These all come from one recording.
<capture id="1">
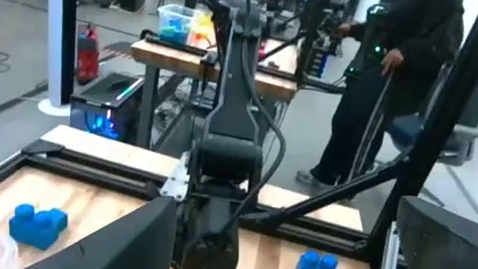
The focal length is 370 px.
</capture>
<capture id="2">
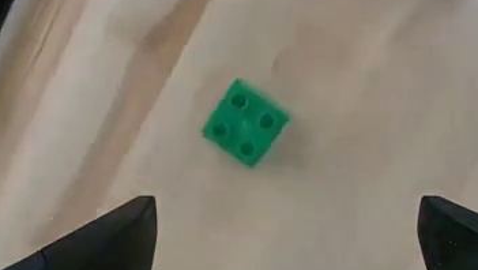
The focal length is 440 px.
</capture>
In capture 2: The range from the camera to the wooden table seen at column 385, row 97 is 22 cm.
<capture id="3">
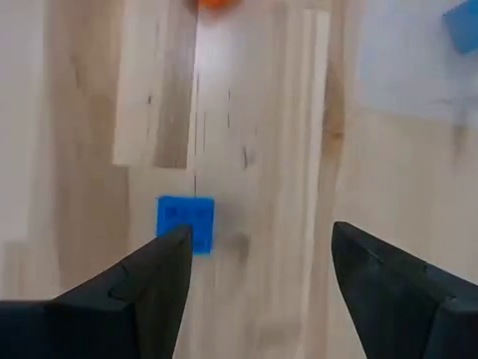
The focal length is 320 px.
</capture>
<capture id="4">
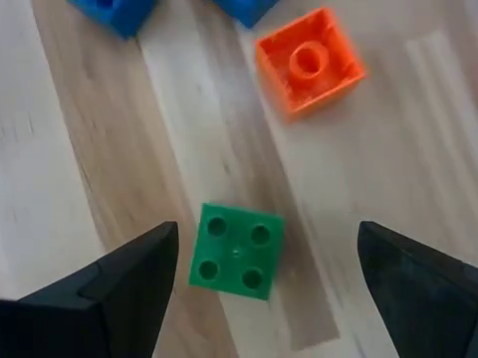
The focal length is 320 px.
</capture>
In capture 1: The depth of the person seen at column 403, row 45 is 173 cm.
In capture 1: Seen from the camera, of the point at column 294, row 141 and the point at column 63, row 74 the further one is the point at column 294, row 141.
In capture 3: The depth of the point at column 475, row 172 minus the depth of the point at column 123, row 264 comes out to 17 cm.
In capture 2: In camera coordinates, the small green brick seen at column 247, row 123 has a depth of 21 cm.
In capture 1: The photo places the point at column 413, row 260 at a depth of 9 cm.
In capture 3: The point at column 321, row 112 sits 22 cm from the camera.
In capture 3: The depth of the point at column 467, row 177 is 24 cm.
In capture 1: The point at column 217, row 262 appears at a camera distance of 38 cm.
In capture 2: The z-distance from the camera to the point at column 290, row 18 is 22 cm.
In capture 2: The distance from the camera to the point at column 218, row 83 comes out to 23 cm.
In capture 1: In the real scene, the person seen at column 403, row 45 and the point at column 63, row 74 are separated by 230 cm, point to point.
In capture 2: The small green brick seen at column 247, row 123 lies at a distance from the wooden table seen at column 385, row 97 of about 7 cm.
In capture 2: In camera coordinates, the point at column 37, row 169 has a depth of 25 cm.
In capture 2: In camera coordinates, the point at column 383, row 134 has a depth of 22 cm.
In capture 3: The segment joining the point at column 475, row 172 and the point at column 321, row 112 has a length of 13 cm.
